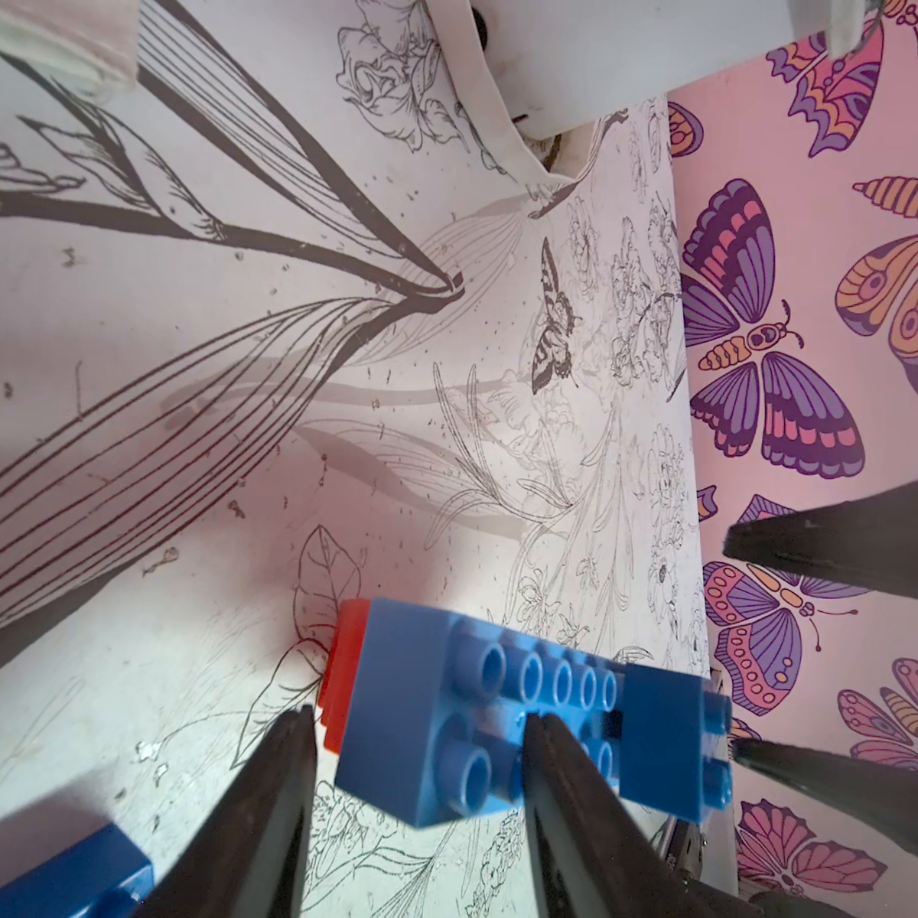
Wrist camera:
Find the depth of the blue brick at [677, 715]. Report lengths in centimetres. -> around 13.3 centimetres
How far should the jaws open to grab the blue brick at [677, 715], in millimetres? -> around 26 millimetres
